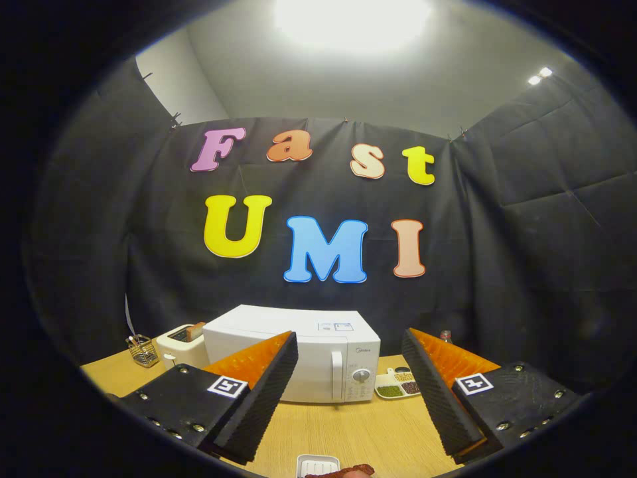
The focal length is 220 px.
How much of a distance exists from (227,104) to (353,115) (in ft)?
4.53

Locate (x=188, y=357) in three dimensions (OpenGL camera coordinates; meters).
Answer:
(-0.353, -0.333, -0.400)

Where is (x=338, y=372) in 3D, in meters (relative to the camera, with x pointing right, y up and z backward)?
(0.030, -0.315, -0.367)

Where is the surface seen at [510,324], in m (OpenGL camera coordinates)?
(0.642, -0.336, -0.466)

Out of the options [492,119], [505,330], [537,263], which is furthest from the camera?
[492,119]

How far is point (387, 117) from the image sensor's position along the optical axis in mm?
1648

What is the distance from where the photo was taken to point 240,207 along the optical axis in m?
0.91

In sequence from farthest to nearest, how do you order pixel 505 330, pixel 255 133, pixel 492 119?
pixel 255 133, pixel 492 119, pixel 505 330

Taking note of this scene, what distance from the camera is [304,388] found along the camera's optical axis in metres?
0.37

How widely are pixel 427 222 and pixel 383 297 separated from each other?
44.0 cm

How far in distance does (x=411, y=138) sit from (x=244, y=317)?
49.01 inches

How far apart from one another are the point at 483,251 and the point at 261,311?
84.6 cm

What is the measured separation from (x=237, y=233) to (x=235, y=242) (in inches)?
1.79

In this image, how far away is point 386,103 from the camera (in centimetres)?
154.2

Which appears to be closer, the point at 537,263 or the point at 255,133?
the point at 537,263

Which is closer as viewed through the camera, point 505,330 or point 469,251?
point 505,330

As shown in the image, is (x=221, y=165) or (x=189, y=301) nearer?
(x=189, y=301)

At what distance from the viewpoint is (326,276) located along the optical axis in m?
0.86

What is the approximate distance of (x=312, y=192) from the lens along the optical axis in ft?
3.07

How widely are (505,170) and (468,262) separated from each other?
502 mm

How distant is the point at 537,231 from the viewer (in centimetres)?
42.4

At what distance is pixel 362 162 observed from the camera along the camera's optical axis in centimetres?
97.8
